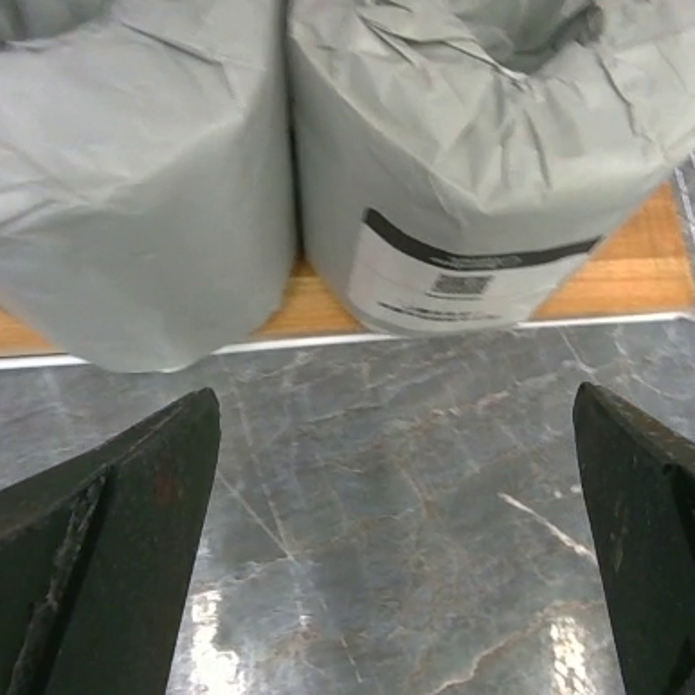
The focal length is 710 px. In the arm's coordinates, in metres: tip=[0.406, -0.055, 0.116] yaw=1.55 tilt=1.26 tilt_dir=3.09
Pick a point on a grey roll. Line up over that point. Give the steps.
Grey roll: at (515, 49)
Where the gripper would land: (374, 479)
Error right in the image ≈ 0.029 m
Error up in the image ≈ 0.090 m
Image right, in the arm's axes = (cos(yaw), sin(yaw)) = (cos(1.55), sin(1.55)) = (0.021, 1.000)
Image up, in the arm's axes = (-sin(yaw), cos(yaw)) = (-1.000, 0.021)
Move = error right · image right + error up · image up = 0.029 · (0.021, 1.000) + 0.090 · (-1.000, 0.021) = (-0.089, 0.031) m
Target = tip + move = (0.406, -0.055) + (-0.089, 0.031) = (0.317, -0.024) m
Distance to move = √((-0.089)² + 0.031²) = 0.094 m
Already lined up (within 0.02 m)? 0.094 ≥ 0.02, so no
